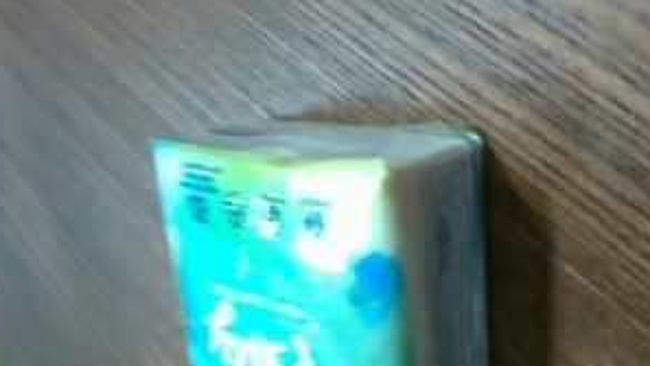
(1) Work out how far pixel <333, 272> is from the camera's viewpoint.
1) 15 cm
2) 10 cm
Solution: 2
(2) Work out how far pixel <66, 119> is from the camera's viewpoint.
1) 58 cm
2) 19 cm
3) 40 cm
4) 28 cm
Solution: 2
(3) How far off is pixel <421, 104> from whoever took this picture?
1) 41 cm
2) 11 cm
3) 79 cm
4) 22 cm
Solution: 2
